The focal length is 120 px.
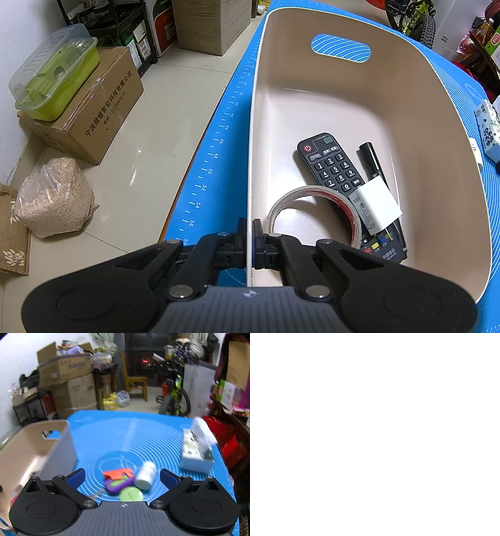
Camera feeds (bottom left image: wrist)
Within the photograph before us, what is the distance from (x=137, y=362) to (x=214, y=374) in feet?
7.230

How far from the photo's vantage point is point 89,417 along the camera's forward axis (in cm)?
54.5

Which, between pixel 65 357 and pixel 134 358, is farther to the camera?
pixel 134 358

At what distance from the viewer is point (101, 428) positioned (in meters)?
0.459

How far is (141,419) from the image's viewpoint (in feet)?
1.625

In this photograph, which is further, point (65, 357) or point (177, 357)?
point (177, 357)

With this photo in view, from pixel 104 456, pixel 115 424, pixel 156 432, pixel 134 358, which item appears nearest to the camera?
pixel 104 456

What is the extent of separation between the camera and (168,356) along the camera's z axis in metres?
1.830

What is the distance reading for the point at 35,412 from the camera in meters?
0.931

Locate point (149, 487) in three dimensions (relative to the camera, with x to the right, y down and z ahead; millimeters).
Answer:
(53, 93, 229)

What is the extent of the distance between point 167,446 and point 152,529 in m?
0.340

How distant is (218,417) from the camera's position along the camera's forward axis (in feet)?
2.980

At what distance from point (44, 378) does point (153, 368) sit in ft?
8.998

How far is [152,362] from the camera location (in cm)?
242.6

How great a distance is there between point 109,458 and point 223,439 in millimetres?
990

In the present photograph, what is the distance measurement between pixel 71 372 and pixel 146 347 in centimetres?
249.8

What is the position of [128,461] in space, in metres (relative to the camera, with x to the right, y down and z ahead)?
(0.009, 0.048, 0.319)

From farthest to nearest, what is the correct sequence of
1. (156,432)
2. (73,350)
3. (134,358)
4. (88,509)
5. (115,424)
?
(134,358)
(73,350)
(115,424)
(156,432)
(88,509)

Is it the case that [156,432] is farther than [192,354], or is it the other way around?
[192,354]

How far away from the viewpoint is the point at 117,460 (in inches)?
12.62

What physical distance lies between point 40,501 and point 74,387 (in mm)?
1049

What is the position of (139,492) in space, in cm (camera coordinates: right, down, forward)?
(3.0, 10.0, 22.3)

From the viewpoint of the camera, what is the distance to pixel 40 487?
0.205ft
